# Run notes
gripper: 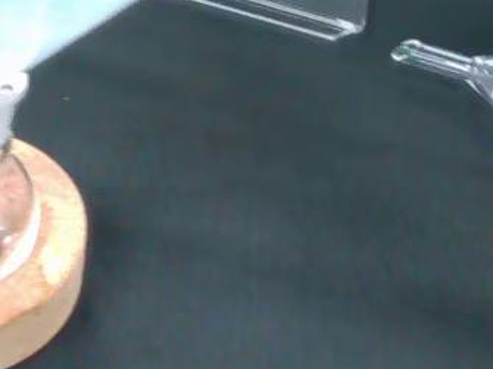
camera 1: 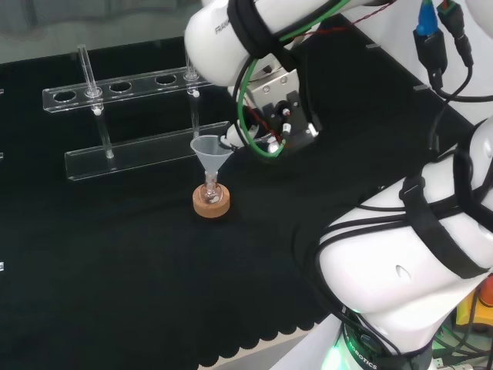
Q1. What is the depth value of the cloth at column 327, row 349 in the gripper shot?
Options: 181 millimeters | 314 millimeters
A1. 314 millimeters

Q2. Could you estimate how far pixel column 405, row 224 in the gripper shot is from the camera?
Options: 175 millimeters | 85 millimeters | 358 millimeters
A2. 358 millimeters

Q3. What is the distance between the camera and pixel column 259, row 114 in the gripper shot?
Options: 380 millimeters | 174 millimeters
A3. 380 millimeters

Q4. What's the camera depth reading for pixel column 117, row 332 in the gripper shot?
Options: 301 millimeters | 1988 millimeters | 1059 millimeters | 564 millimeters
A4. 301 millimeters

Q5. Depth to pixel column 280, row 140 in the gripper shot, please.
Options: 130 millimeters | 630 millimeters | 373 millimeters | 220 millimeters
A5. 373 millimeters

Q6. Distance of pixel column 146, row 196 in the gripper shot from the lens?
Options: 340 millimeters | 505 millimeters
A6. 340 millimeters

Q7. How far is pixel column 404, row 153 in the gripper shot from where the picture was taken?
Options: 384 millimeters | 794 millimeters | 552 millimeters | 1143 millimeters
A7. 384 millimeters

